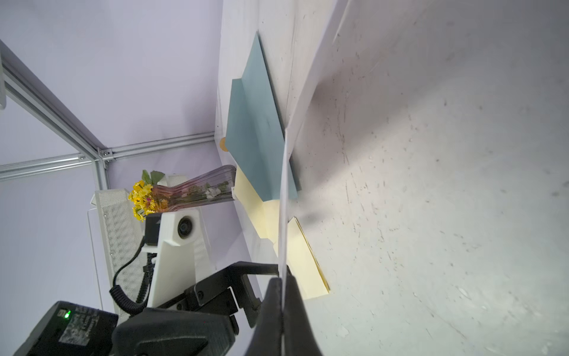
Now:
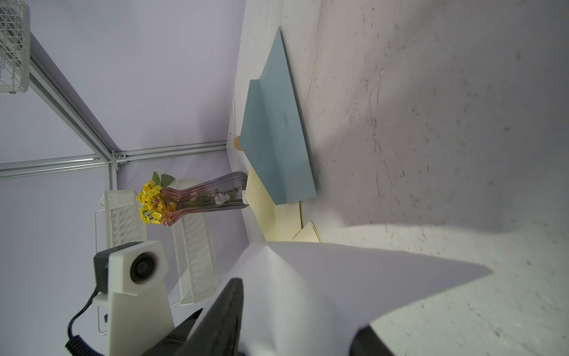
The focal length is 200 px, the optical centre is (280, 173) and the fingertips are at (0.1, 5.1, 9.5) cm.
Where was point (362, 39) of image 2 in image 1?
[330, 61]
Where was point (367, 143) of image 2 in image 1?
[337, 155]
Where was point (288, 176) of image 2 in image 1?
[272, 176]
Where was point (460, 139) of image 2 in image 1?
[406, 163]
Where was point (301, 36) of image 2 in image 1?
[278, 46]
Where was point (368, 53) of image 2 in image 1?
[335, 74]
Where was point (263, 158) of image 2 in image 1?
[249, 158]
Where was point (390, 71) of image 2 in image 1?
[354, 95]
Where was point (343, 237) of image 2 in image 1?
[321, 233]
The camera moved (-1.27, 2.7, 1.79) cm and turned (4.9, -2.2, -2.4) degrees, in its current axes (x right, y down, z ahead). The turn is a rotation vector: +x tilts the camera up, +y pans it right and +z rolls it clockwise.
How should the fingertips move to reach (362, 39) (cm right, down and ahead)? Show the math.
Same point in image 1: (330, 61)
Lens distortion: small
Corrected for the turn = (330, 61) rotated by (-4.9, 2.2, 2.4) degrees = (340, 84)
Parallax in y = 84 − 39 = 45 px
Pixels from centre = 84 − 173 = -89 px
Depth = (focal length × move down − pixels from centre × move ahead) ÷ parallax = (200 × 2.7 − (-89) × 1.79) ÷ 45 = (540 − (-159.31)) ÷ 45 = 699.31 ÷ 45 = 15.5 cm
Right of the camera ≈ 6.3 cm
Down from the camera ≈ -9.7 cm
Offset = (right, down, depth) − fingertips = (6.3, -9.7, 15.5) − (0.1, 5.1, 9.5) = (6.2, -14.8, 6.0) cm
Is that point where the fingertips would close? no
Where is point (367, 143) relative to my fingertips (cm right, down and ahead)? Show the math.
Same point in image 1: (337, 155)
Lens distortion: small
Corrected for the turn = (337, 155) rotated by (-4.9, 2.2, 2.4) degrees = (346, 175)
Parallax in y = 175 − 143 = 32 px
Pixels from centre = 175 − 173 = 2 px
Depth = (focal length × move down − pixels from centre × move ahead) ÷ parallax = (200 × 2.7 − 2 × 1.79) ÷ 32 = (540 − 3.58) ÷ 32 = 536.42 ÷ 32 = 16.8 cm
Right of the camera = (x − centre x) × depth ÷ focal length = (367 − 280) × 16.8 ÷ 200 = 7.3 cm
Down from the camera = (y − centre y) × depth ÷ focal length = (143 − 173) × 16.8 ÷ 200 = -2.5 cm
Offset = (right, down, depth) − fingertips = (7.3, -2.5, 16.8) − (0.1, 5.1, 9.5) = (7.2, -7.6, 7.3) cm
Is that point where the fingertips would close? no
